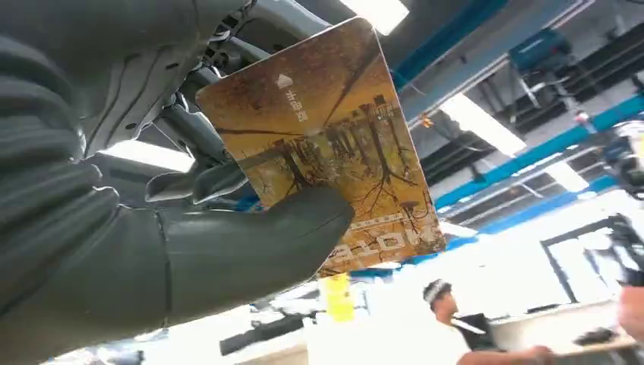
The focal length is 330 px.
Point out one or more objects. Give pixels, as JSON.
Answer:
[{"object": "yellow-brown card", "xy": [335, 145]}]

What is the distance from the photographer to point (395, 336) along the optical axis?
55.4cm
